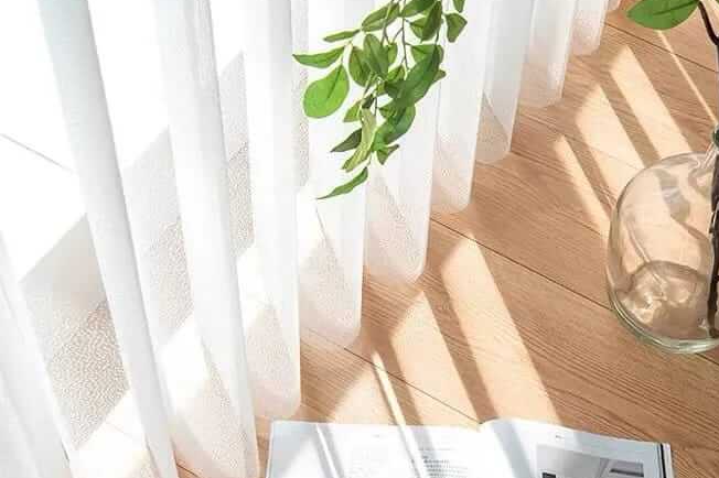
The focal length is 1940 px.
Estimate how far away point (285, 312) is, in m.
2.112
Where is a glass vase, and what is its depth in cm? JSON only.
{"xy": [695, 245], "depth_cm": 217.4}
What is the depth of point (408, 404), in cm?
225.5
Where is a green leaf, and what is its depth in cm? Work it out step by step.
Location: (664, 9)
Opposite edges: (629, 15), (697, 1)
Size in the image = sqrt((697 - 629)^2 + (15 - 1)^2) = 69 px
Physical size ≈ 6.6 cm
Depth = focal length * physical size / size in the image = 1940 * 6.6 / 69 = 185.6 cm
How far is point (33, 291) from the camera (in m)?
1.718
